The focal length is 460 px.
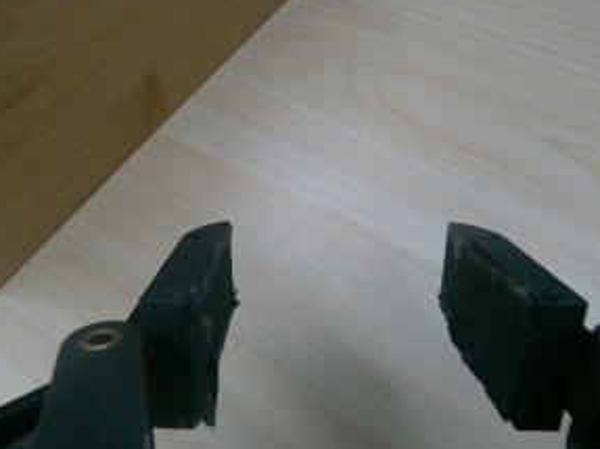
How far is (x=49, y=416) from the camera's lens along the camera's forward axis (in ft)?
0.17

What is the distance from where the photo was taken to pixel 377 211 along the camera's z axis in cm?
15.6

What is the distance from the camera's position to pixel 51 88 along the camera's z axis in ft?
0.42

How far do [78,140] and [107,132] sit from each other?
0.46 inches

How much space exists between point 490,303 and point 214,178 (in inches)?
4.38

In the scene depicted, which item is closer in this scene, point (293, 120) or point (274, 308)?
point (274, 308)

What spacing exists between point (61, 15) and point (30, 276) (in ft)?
0.26

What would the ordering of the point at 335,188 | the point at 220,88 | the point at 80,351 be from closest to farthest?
the point at 80,351 < the point at 335,188 < the point at 220,88

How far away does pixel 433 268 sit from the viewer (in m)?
0.14

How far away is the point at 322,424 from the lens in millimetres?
121

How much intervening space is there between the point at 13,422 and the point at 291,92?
0.505 feet

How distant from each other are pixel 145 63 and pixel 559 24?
182 millimetres

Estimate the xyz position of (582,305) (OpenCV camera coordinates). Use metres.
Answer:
(0.042, 0.012, 0.067)

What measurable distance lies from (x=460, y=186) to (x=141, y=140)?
11.9 centimetres

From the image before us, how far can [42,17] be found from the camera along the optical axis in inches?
4.61

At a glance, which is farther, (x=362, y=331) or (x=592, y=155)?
(x=592, y=155)

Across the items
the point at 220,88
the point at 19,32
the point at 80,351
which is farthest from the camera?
the point at 220,88

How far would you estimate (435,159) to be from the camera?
16.7 cm

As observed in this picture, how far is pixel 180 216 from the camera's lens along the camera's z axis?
15.6 cm

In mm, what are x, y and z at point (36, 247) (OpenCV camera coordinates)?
(-87, 8, 149)

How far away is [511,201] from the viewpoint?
15.6cm

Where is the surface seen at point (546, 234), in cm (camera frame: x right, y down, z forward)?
(8.1, 0.3, 14.9)
